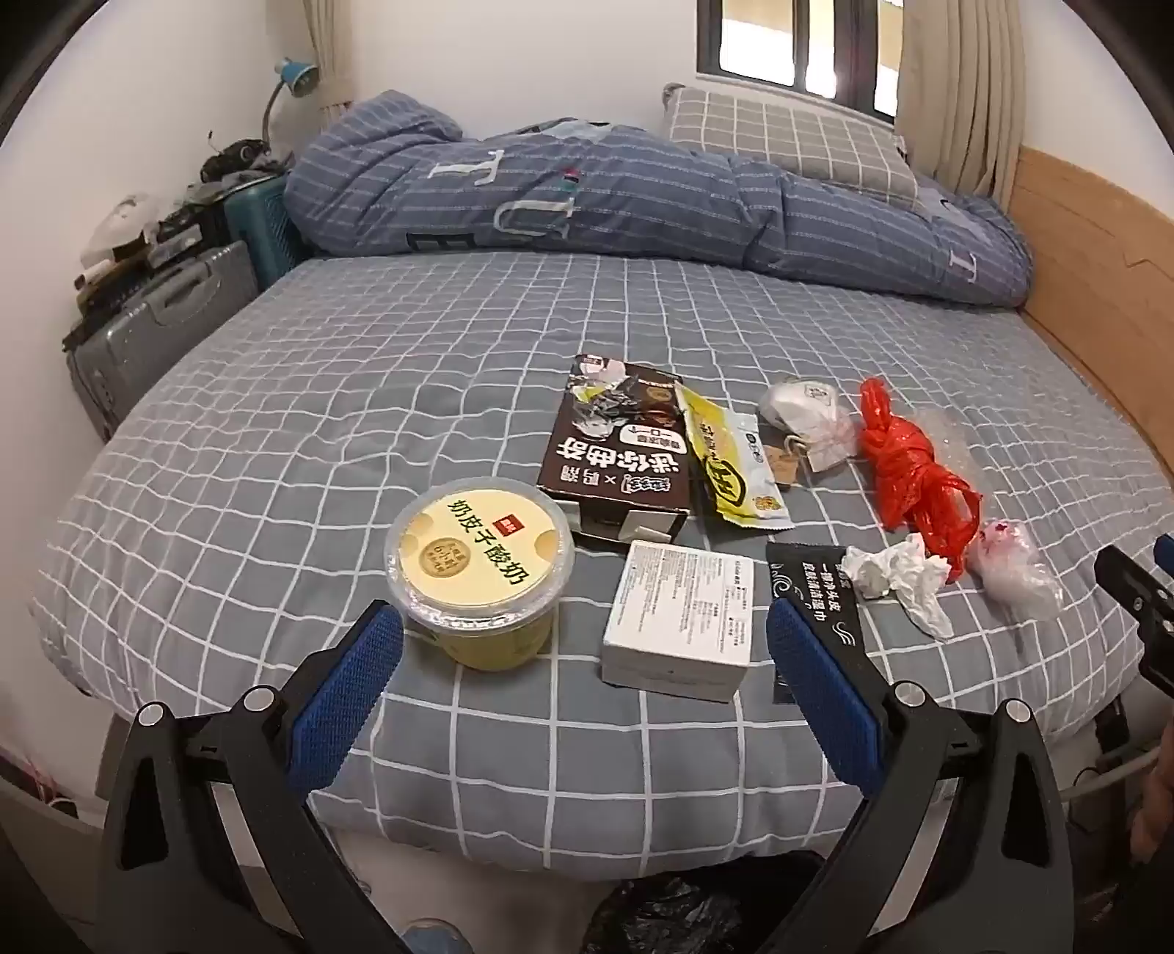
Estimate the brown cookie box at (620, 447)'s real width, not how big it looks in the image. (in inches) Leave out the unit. 3.6
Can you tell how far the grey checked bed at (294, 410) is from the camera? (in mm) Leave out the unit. 395
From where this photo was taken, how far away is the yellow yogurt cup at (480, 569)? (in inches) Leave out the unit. 7.4
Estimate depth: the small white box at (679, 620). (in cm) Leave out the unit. 20.6
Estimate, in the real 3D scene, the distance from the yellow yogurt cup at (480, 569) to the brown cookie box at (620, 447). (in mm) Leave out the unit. 135
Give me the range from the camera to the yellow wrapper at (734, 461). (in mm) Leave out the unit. 318
